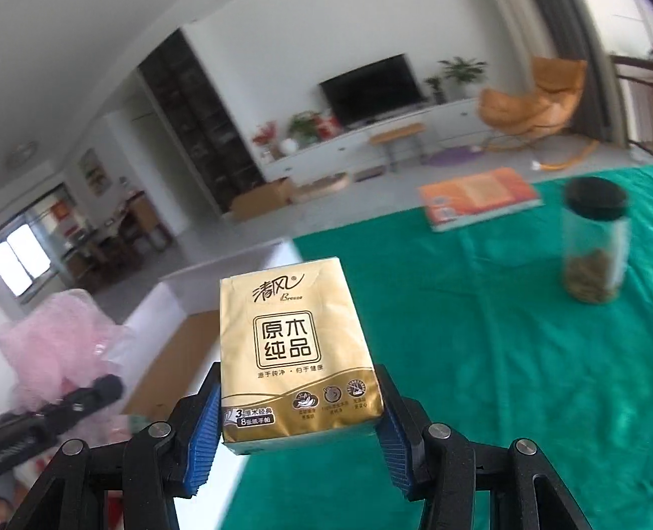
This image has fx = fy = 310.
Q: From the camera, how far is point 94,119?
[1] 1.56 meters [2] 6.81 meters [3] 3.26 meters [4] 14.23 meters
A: [3]
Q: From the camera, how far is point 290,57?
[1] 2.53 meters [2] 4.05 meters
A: [1]
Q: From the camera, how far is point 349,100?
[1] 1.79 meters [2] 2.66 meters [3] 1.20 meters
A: [2]
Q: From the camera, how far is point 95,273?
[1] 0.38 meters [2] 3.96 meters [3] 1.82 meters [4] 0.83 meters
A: [2]
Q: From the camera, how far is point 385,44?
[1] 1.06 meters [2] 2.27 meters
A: [2]
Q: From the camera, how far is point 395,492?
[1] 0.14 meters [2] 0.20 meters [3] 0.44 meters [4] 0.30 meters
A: [2]
